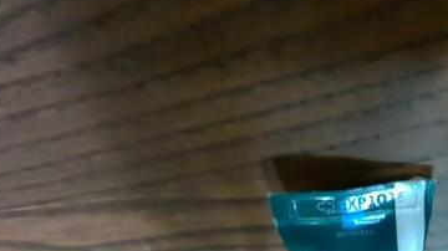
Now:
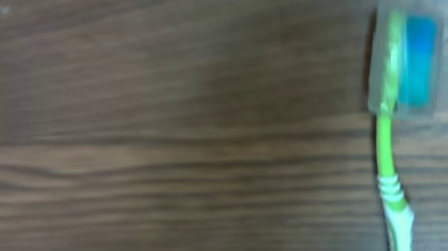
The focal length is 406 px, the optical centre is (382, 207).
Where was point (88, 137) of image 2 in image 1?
[78, 204]
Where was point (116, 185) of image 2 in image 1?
out of view
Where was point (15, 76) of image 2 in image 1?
out of view
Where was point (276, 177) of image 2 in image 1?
hidden
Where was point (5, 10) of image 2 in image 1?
out of view
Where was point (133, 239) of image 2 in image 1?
out of view
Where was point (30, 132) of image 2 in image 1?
out of view
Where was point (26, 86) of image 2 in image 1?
out of view
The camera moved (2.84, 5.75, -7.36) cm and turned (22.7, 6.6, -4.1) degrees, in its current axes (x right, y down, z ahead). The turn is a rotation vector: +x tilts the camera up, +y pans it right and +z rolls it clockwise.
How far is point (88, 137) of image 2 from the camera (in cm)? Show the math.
In image 1: (78, 204)
Lens distortion: too large to triangulate
Depth ≈ 15.7 cm
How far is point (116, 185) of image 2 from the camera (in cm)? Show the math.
In image 1: out of view, so can't triangulate
Depth ≈ 16.4 cm
